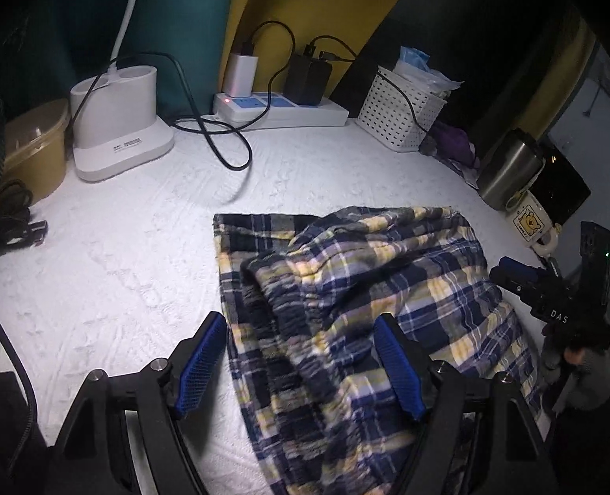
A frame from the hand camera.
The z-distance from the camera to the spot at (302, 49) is 232 mm.
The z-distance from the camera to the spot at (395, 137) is 321 mm.
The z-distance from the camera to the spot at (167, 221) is 143 mm.
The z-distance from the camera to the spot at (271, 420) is 88 mm.
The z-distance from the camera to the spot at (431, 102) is 273 mm.
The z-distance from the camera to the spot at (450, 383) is 60 mm.
